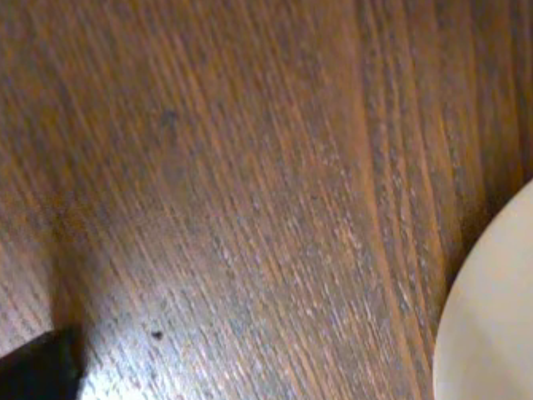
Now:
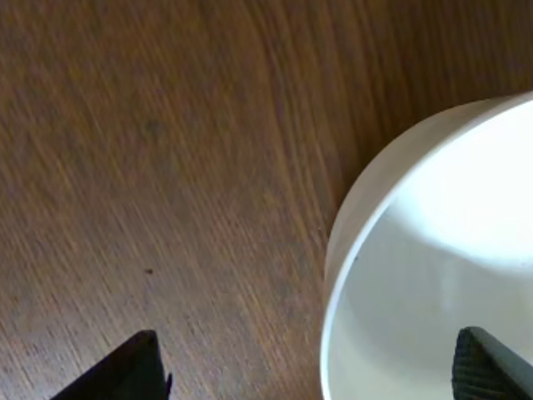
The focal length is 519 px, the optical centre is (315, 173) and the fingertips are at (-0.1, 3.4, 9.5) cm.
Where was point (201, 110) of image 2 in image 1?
[247, 95]
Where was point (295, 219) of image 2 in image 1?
[378, 263]
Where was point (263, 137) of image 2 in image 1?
[341, 142]
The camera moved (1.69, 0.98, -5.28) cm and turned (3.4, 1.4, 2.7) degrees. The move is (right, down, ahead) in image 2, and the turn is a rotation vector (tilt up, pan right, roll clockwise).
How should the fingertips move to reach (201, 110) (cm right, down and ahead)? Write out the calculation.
Match in image 1: (247, 95)
Lens distortion: small
Corrected for the turn = (247, 95) rotated by (-3.4, -1.4, -2.7) degrees = (232, 130)
Shift in x = 232 - 201 = 31 px
Pixels from centre = 232 - 315 = -83 px
Depth = (focal length × move right - pixels from centre × move ahead) / shift = (519 × 1.69 - (-83) × (-5.28)) / 31 = (877.11 - 438.24) / 31 = 438.87 / 31 = 14.2 cm
Right of the camera = (x - centre x) × depth / focal length = (201 - 315) × 14.2 / 519 = -3.1 cm
Down from the camera = (y - centre y) × depth / focal length = (110 - 173) × 14.2 / 519 = -1.7 cm
From the fingertips = (right, down, depth) - fingertips = (-3.1, -1.7, 14.2) - (-0.1, 3.4, 9.5) = (-3.0, -5.1, 4.7) cm
Would closing now pinch that exact spot? no
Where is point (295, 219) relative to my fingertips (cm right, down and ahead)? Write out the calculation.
Match in image 1: (378, 263)
Lens distortion: small
Corrected for the turn = (378, 263) rotated by (-3.4, -1.4, -2.7) degrees = (371, 292)
Shift in x = 371 - 295 = 76 px
Pixels from centre = 371 - 315 = 56 px
Depth = (focal length × move right - pixels from centre × move ahead) / shift = (519 × 1.69 - 56 × (-5.28)) / 76 = (877.11 - (-295.68)) / 76 = 1172.79 / 76 = 15.4 cm
Right of the camera = (x - centre x) × depth / focal length = (295 - 315) × 15.4 / 519 = -0.6 cm
Down from the camera = (y - centre y) × depth / focal length = (219 - 173) × 15.4 / 519 = 1.4 cm
From the fingertips = (right, down, depth) - fingertips = (-0.6, 1.4, 15.4) - (-0.1, 3.4, 9.5) = (-0.5, -2.0, 5.9) cm
Would closing now pinch that exact spot? no
